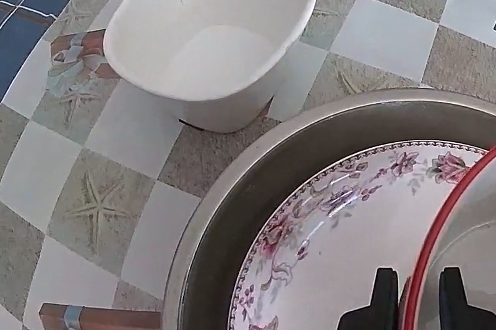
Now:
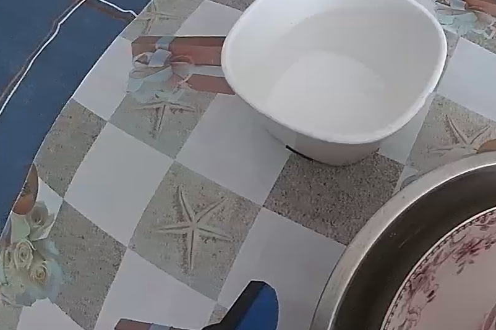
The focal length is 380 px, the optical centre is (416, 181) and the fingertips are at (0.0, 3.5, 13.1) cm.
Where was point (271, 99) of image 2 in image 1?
[157, 75]
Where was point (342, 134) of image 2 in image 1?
[209, 93]
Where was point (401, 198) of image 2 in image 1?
[255, 148]
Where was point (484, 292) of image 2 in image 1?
[371, 250]
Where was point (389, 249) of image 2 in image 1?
[256, 207]
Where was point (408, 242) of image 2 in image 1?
[273, 198]
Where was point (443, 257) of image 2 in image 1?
[307, 208]
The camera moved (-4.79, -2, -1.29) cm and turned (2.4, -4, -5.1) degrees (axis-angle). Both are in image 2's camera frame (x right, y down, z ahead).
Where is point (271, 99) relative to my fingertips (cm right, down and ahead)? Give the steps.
Match in image 1: (157, 75)
Lens distortion: too large to triangulate
Depth ≈ 22.7 cm
Right of the camera ≈ -9.3 cm
Down from the camera ≈ -5.3 cm
From the fingertips = (right, down, depth) − fingertips = (-9.3, -5.3, 22.7) − (0.0, 3.5, 13.1) = (-9.3, -8.8, 9.6) cm
Between the fingers? no
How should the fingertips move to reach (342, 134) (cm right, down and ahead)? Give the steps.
Match in image 1: (209, 93)
Lens distortion: too large to triangulate
Depth ≈ 16.4 cm
Right of the camera = (x − centre x) × depth ÷ focal length = (342 − 416) × 16.4 ÷ 380 = -3.2 cm
Down from the camera = (y − centre y) × depth ÷ focal length = (134 − 181) × 16.4 ÷ 380 = -2.0 cm
From the fingertips = (right, down, depth) − fingertips = (-3.2, -2.0, 16.4) − (0.0, 3.5, 13.1) = (-3.2, -5.5, 3.3) cm
Between the fingers? no
